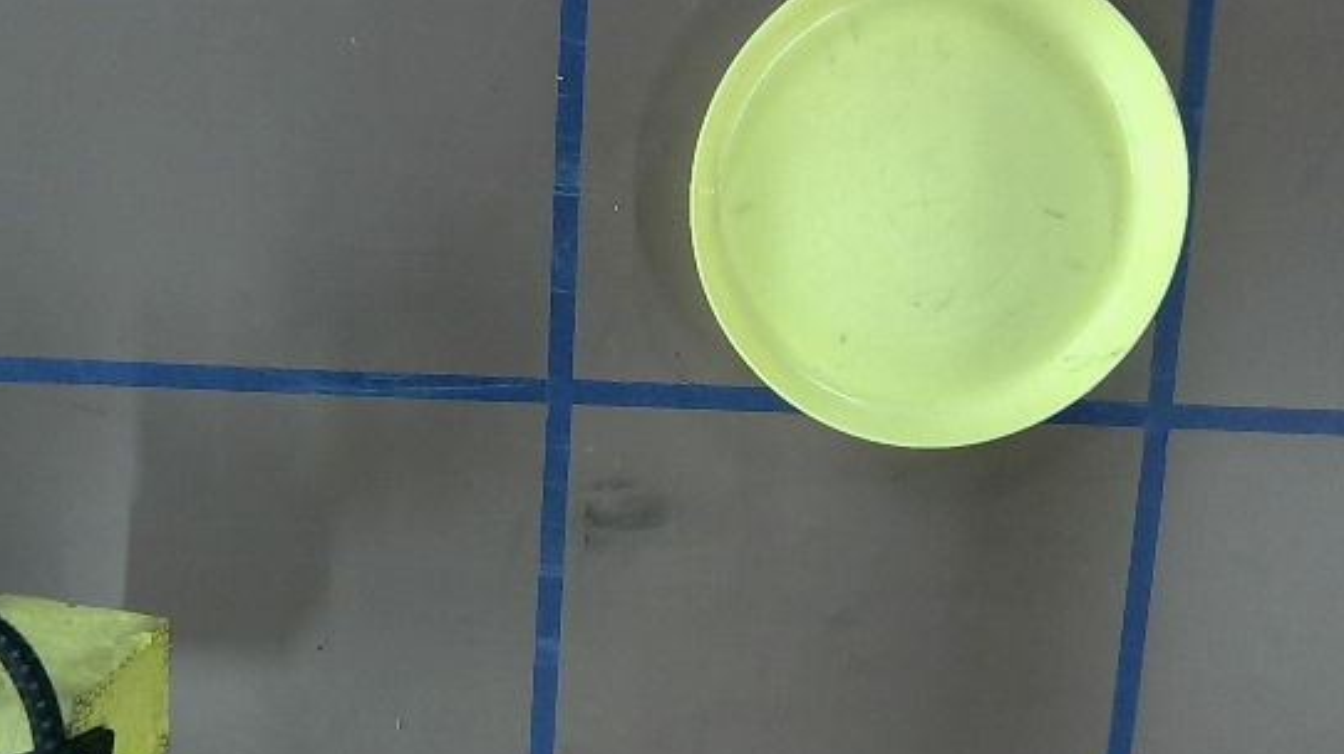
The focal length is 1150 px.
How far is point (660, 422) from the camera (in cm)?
45.6
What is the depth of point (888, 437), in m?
0.44
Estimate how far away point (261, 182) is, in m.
0.44
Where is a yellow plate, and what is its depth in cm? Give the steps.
Pixel: (941, 167)
Edge pixels: (693, 194), (1186, 194)
Size in the image = 1186 - 693 = 493 px
Real size ≈ 18.4 cm
Depth = focal length · real size / size in the image = 1150 · 18.4 / 493 = 42.9 cm
